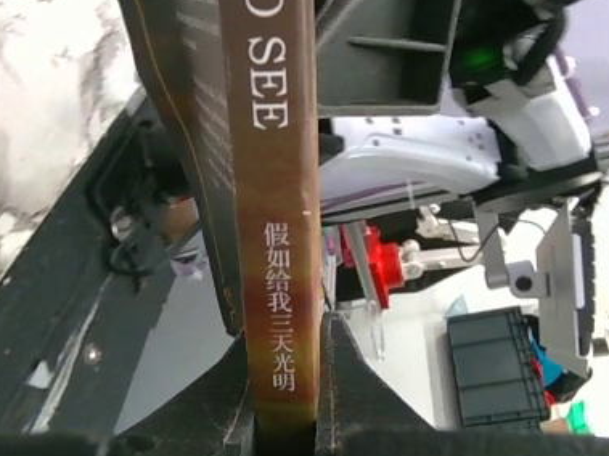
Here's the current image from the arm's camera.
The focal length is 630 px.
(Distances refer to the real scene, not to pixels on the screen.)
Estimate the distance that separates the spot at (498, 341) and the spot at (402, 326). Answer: 51.0cm
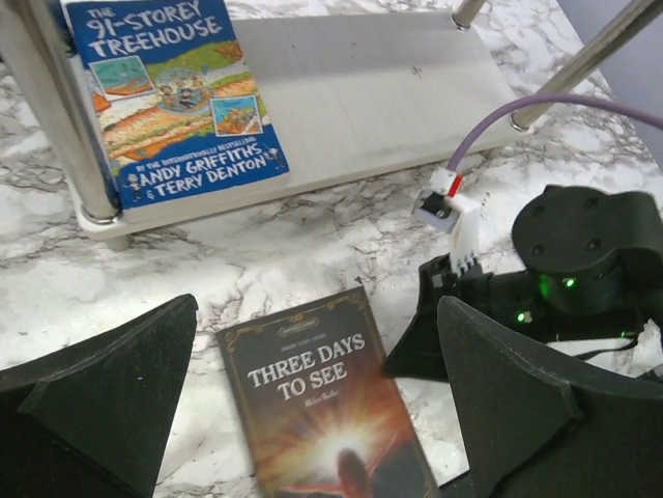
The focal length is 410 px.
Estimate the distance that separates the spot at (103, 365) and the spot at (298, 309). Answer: 30.9cm
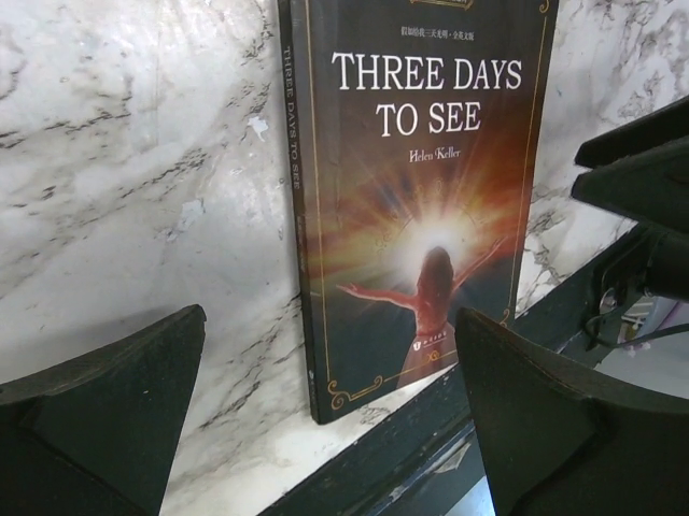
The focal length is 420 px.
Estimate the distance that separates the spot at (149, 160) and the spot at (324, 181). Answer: 6.5cm
